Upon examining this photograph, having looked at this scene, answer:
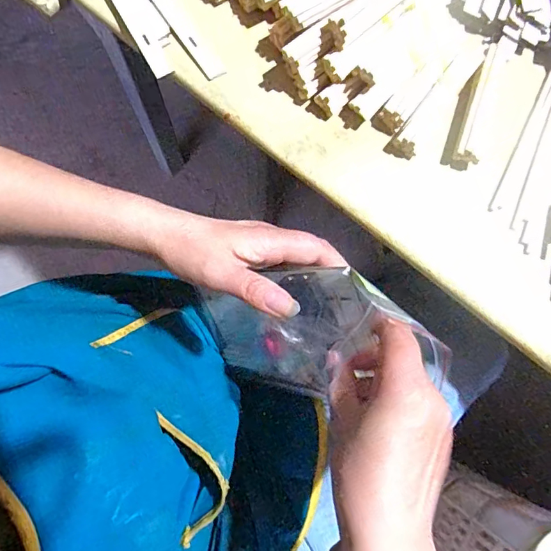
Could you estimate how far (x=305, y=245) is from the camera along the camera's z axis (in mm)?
328

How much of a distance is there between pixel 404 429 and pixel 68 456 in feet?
0.64

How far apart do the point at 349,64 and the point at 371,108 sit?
0.04 meters

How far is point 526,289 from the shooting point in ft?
1.10

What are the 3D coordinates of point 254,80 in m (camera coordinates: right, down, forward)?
(-0.017, -0.159, 0.358)

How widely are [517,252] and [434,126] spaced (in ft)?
0.39

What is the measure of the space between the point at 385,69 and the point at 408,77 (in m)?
0.02

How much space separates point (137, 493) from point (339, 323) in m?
0.18

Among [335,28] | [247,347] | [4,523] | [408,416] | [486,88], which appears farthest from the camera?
[247,347]

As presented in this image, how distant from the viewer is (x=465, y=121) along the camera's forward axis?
0.35 metres

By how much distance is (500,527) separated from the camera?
0.48 metres

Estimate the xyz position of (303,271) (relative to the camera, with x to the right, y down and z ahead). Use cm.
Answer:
(2.2, -0.3, 34.2)

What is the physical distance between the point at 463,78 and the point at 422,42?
4.4 centimetres

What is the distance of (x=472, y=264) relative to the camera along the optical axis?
340 mm

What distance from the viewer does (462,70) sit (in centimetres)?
35.1

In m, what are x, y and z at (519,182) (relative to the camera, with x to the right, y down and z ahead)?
(0.192, -0.073, 0.346)

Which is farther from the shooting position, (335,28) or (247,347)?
(247,347)

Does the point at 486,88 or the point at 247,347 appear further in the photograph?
the point at 247,347

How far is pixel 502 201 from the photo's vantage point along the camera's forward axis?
34.4 cm

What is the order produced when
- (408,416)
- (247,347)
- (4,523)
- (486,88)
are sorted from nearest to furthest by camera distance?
(4,523) → (408,416) → (486,88) → (247,347)

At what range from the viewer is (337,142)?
353 millimetres

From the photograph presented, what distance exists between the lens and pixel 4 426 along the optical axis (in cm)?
23.5

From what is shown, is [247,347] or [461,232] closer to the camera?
[461,232]
